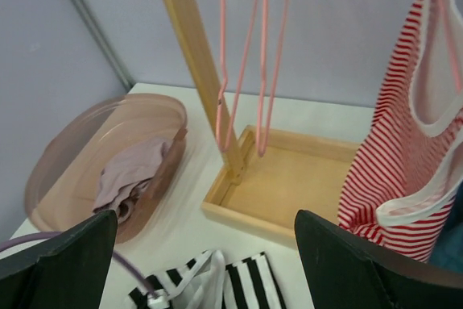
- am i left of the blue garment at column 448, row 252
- Yes
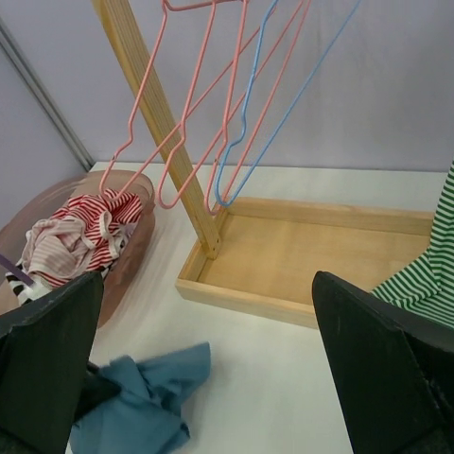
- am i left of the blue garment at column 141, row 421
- No
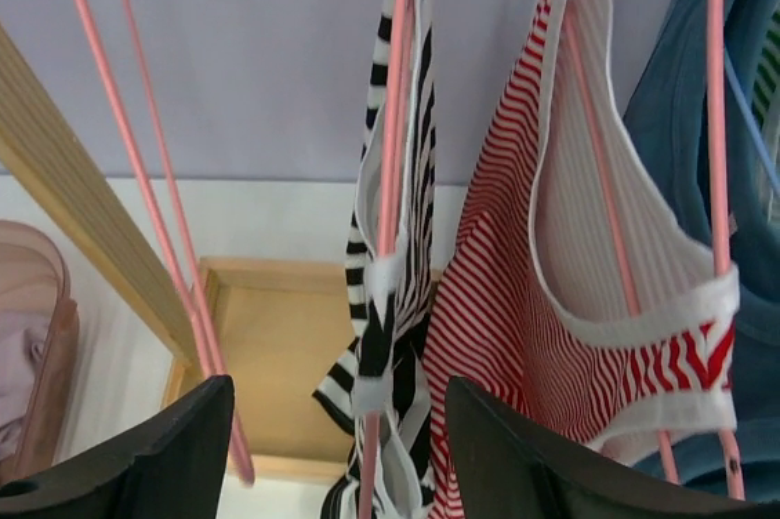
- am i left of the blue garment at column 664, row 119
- Yes
